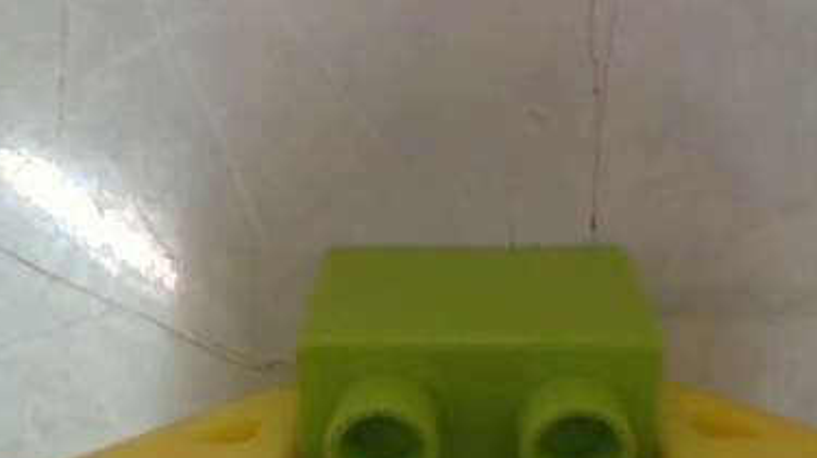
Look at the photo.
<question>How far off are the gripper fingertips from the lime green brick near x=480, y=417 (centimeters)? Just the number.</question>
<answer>2.3</answer>
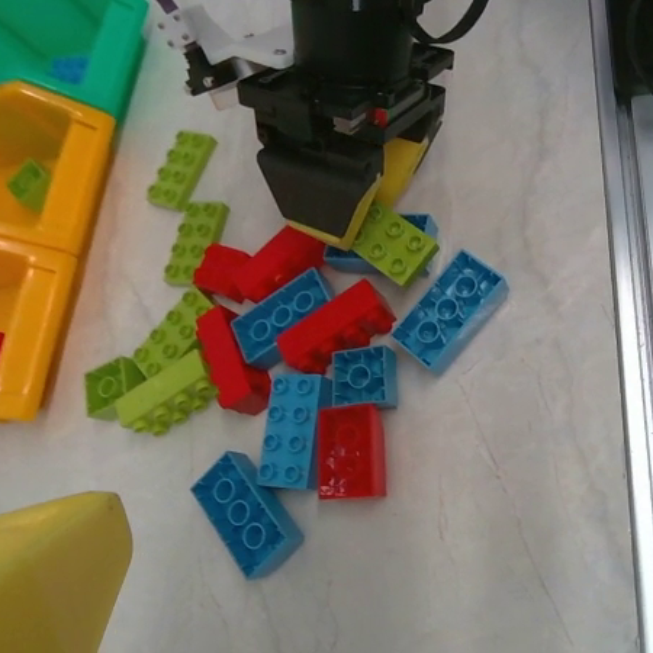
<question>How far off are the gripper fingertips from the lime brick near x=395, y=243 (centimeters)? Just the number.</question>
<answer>23.9</answer>
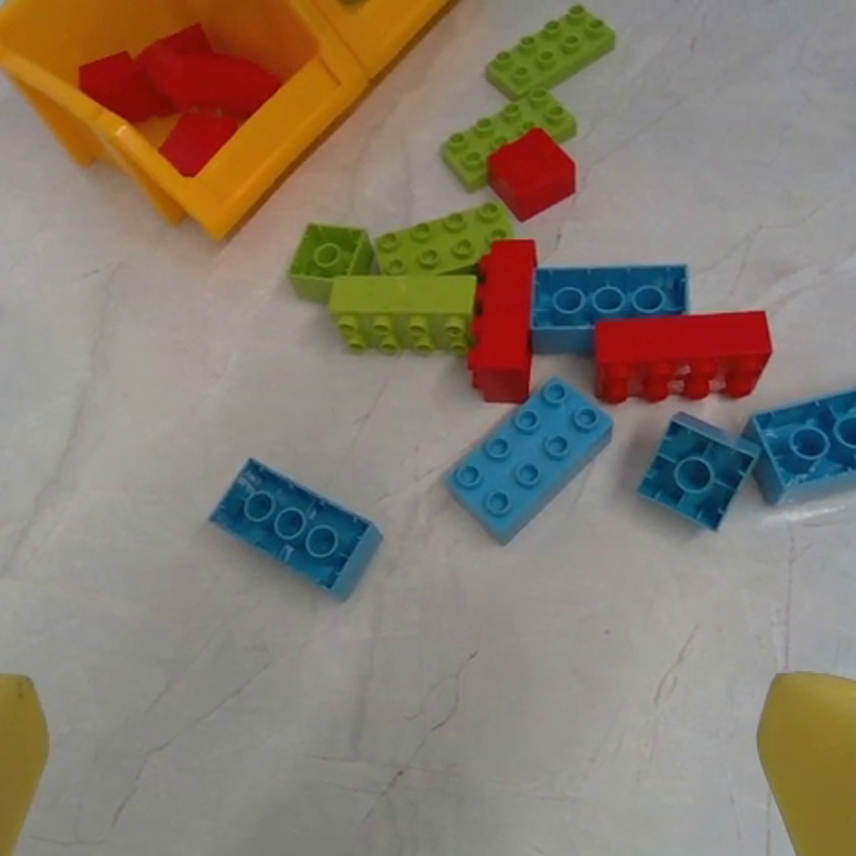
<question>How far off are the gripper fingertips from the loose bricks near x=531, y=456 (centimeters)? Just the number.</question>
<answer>19.7</answer>
